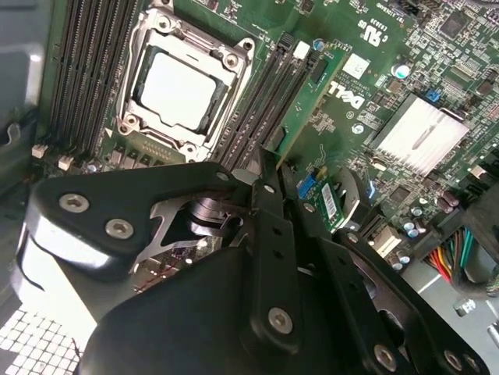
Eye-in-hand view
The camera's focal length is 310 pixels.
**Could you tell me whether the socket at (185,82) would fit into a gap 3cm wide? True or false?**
False

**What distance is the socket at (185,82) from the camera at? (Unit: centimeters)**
20.3

